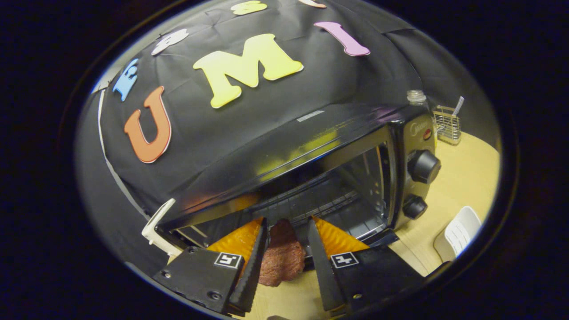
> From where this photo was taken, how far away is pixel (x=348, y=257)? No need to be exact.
Around 61 mm
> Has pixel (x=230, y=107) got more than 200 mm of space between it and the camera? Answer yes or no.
Yes
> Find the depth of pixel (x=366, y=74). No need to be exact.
Around 410 mm
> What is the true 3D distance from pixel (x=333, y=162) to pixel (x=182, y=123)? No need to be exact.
Around 552 mm
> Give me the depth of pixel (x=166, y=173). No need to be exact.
Around 457 mm
